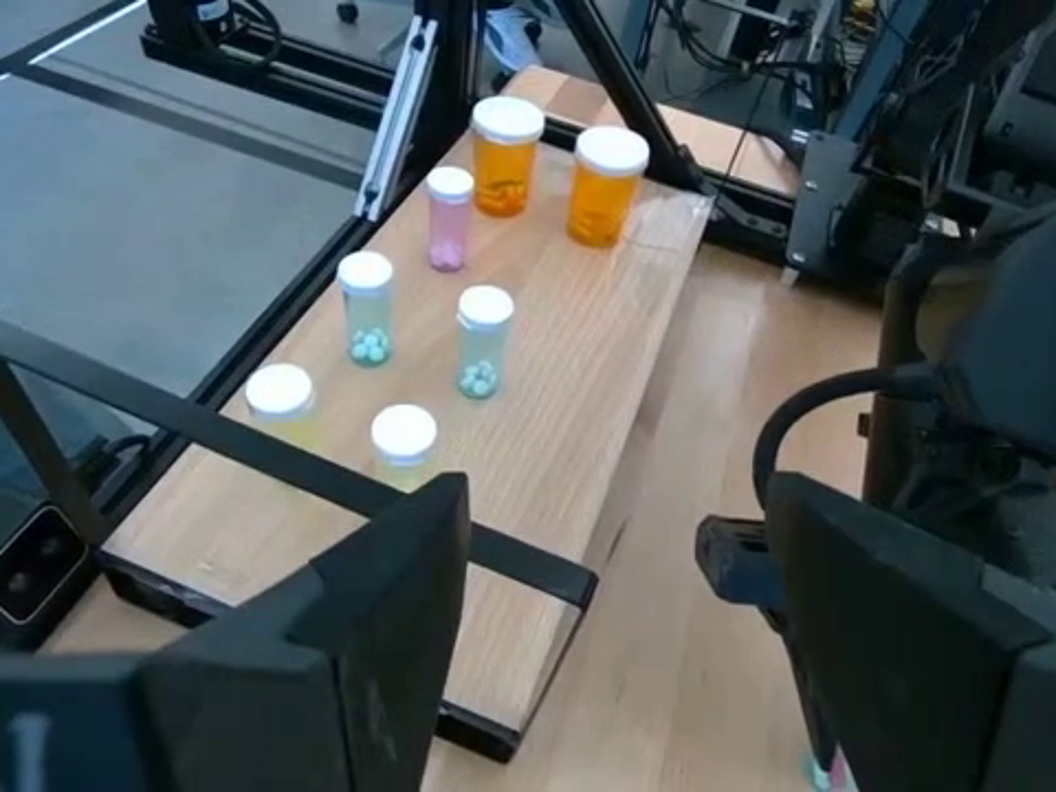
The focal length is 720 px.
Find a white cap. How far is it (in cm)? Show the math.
Position in the image: (507, 119)
Endpoints: (474, 121), (544, 121)
Size in pixels = 544 - 474 = 70 px
True size ~ 4.5 cm
Distance from the camera = focal length * true size / size in pixels = 720 * 4.5 / 70 = 46.3 cm
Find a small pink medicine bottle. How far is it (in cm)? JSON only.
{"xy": [449, 179], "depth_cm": 40.6}
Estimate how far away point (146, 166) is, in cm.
175.9
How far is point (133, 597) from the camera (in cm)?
33.2
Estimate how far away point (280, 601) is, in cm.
6.7
